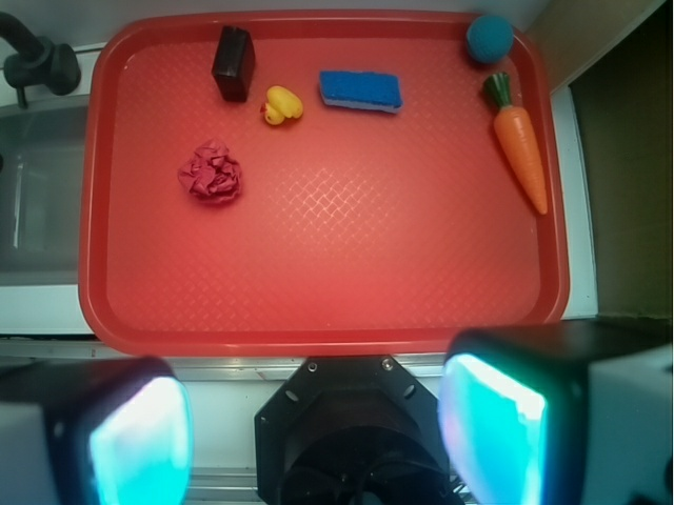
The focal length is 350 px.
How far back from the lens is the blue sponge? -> 28.8 cm
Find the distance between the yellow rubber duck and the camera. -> 28.1 cm
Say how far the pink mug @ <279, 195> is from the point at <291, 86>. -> I don't see a pink mug.
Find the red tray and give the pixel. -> <348, 273>
